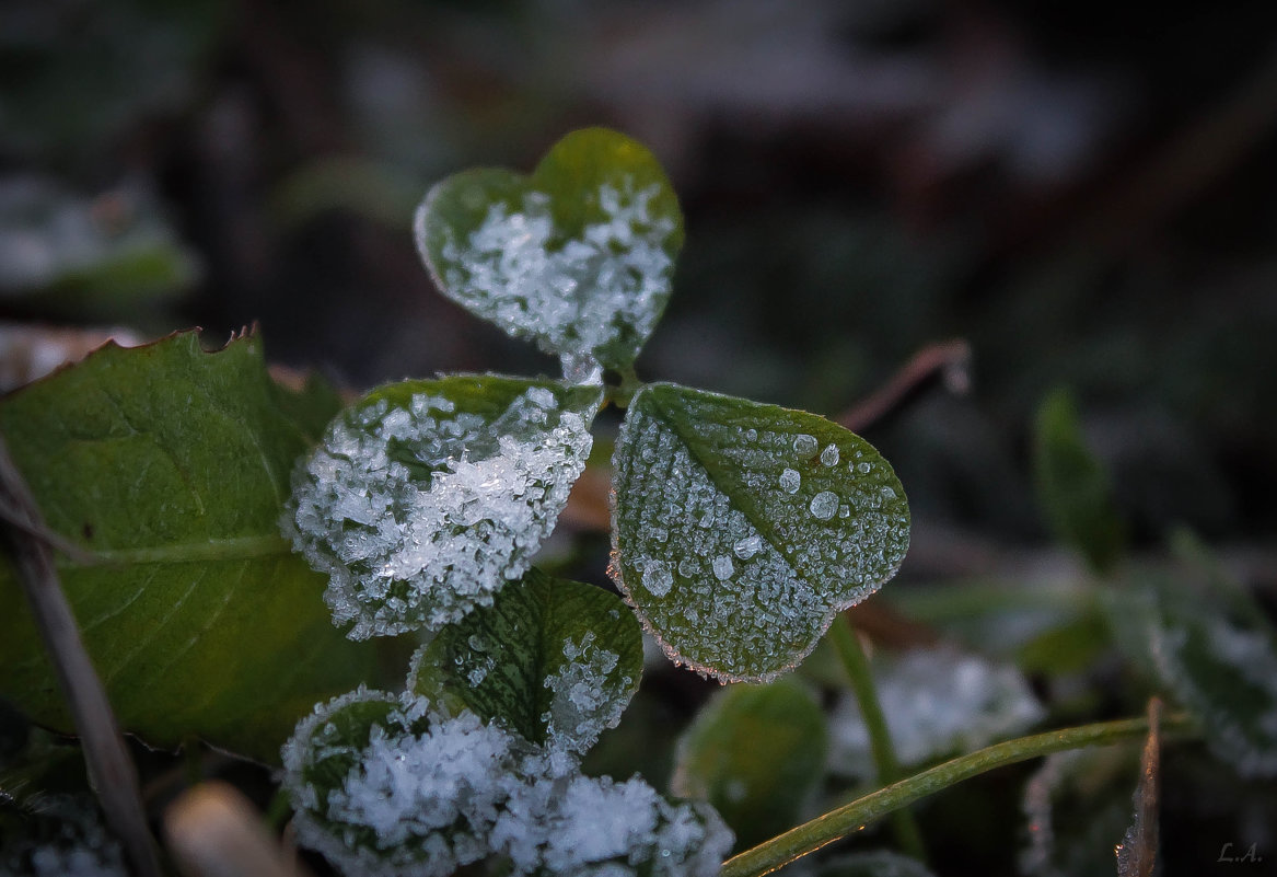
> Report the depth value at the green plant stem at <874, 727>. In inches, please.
2.0 inches
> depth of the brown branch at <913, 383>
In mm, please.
58 millimetres
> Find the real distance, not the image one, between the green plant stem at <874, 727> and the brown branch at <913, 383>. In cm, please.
1.7 centimetres
